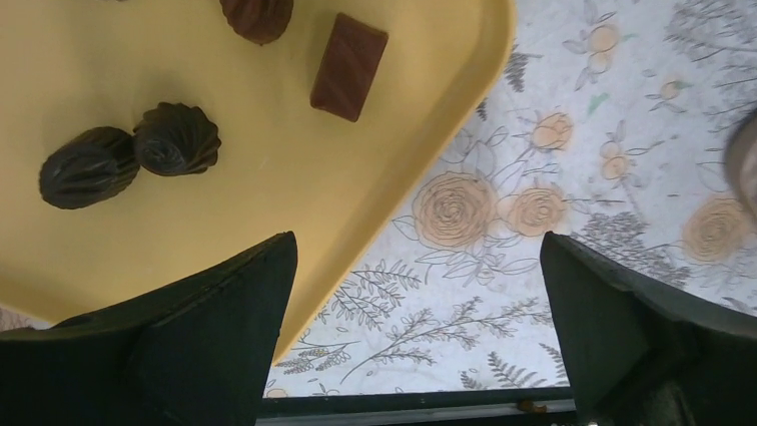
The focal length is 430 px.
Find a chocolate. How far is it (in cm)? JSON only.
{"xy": [357, 40], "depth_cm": 15.1}
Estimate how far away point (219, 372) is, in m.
0.093
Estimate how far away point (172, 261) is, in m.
0.189
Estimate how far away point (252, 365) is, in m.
0.111
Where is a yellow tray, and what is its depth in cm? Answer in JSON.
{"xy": [313, 175], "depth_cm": 18.3}
